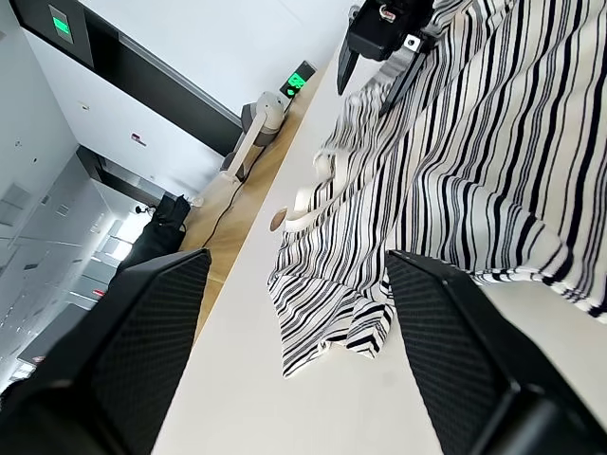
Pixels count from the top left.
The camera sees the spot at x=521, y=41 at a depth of 0.214 m.
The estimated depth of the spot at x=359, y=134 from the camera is 0.368 m.
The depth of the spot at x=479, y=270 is 0.151 m.
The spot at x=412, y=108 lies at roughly 0.295 m from the camera.
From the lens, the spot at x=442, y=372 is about 0.069 m away.
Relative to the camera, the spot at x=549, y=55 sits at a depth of 0.186 m.
